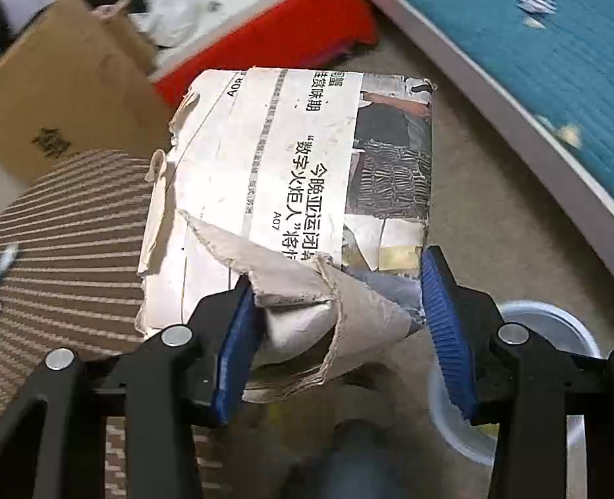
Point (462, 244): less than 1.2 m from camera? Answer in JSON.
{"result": true}
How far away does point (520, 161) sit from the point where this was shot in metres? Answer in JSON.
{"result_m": 0.90}
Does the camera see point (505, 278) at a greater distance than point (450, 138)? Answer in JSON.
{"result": false}
